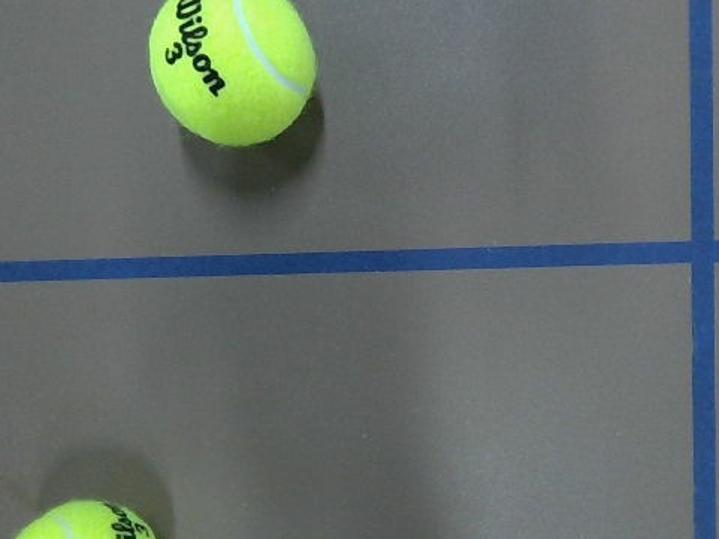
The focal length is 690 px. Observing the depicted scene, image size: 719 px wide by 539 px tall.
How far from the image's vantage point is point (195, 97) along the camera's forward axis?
0.898ft

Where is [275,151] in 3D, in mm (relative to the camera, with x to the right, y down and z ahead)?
(-40, -56, 330)

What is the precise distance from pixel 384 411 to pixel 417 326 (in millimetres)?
44

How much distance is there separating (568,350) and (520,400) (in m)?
0.033

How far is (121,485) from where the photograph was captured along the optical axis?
34.4cm

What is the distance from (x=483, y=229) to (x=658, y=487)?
0.477ft

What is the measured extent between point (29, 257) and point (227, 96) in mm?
147

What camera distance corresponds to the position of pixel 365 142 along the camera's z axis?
1.066ft

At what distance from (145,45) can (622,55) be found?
224mm

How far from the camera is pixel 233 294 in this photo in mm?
334

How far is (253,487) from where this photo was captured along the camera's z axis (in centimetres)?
33.6

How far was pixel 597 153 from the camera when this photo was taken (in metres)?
0.313

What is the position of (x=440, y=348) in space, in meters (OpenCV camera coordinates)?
(0.038, 0.037, 0.324)

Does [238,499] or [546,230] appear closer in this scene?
[546,230]

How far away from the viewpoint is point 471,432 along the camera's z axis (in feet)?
1.062

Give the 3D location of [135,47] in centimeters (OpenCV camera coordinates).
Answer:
(-10.8, -10.7, 33.7)

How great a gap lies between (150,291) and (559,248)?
0.197 meters

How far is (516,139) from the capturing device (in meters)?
0.317

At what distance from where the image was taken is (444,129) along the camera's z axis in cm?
32.1
